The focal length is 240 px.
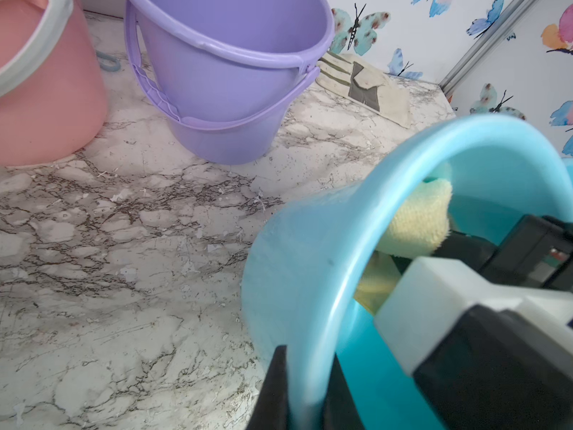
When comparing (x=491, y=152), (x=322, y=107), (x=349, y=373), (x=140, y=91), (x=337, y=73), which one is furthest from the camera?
(x=337, y=73)

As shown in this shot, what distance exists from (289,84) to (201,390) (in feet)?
0.976

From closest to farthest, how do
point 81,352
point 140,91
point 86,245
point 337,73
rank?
point 81,352 → point 86,245 → point 140,91 → point 337,73

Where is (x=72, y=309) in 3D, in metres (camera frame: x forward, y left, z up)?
(0.239, 0.204, -0.085)

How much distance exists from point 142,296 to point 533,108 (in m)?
0.835

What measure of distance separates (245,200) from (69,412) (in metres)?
0.253

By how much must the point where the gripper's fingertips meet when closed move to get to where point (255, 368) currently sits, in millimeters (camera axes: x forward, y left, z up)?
(168, 38, -105)

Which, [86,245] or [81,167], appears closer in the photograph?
[86,245]

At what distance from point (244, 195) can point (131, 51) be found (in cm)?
18.4

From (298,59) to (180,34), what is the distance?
9.5 centimetres

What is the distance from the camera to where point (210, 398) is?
241 millimetres

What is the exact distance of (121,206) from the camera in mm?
290

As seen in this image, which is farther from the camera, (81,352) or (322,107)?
(322,107)

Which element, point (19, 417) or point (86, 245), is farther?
point (86, 245)

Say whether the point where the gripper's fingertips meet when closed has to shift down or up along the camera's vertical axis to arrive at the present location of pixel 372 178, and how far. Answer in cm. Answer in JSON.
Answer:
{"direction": "up", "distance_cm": 6.2}

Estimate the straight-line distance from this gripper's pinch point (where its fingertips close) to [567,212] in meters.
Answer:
0.149

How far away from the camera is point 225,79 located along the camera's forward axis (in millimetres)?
219

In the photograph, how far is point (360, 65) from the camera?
0.567 meters

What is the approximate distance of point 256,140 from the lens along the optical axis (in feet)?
1.035

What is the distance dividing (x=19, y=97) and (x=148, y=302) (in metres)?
0.196

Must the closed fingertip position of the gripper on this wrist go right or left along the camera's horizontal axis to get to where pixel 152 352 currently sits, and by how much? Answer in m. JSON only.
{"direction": "left", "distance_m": 0.137}

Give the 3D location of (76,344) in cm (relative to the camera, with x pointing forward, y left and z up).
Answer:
(23.0, 19.3, -11.2)

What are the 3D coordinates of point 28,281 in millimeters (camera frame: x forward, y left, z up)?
(239, 242, -59)

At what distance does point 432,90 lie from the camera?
0.656m

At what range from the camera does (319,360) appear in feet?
0.198

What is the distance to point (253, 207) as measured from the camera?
340 mm

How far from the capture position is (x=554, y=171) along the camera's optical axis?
0.104 metres
